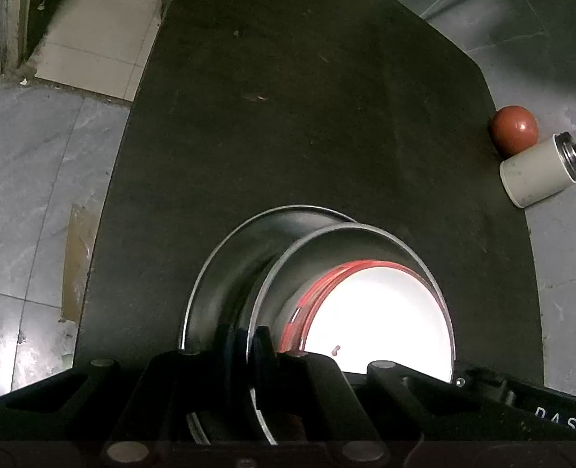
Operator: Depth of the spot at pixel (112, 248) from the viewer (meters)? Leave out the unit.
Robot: 0.188
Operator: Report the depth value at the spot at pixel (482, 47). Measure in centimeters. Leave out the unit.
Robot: 59.2
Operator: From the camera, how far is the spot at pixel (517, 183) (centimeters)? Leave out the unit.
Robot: 44.3
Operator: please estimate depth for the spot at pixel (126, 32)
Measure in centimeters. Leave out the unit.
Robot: 111.8
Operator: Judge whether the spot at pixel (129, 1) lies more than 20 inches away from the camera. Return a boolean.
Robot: true
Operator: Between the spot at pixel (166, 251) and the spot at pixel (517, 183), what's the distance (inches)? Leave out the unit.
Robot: 17.1
